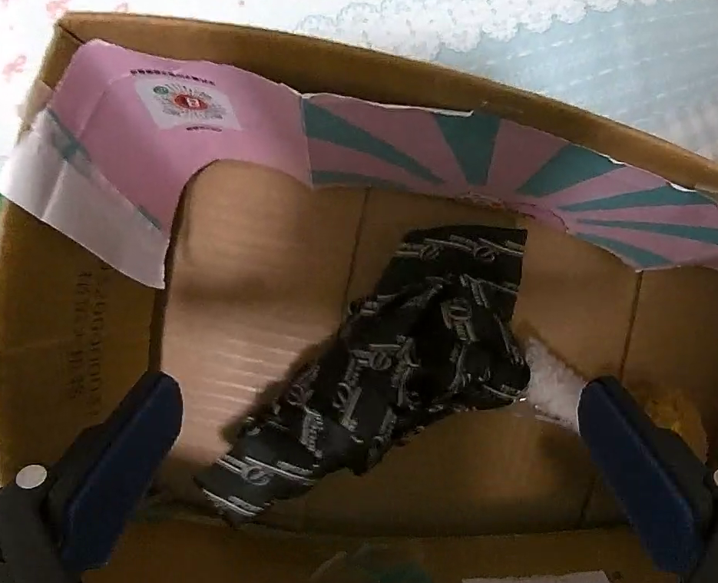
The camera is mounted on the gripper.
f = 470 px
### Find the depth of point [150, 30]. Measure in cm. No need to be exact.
10 cm.

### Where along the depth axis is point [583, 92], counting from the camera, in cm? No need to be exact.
22 cm.

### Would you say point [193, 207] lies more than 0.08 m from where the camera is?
Yep.

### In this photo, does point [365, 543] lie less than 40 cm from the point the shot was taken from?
Yep.

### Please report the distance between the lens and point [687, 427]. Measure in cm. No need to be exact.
18 cm.

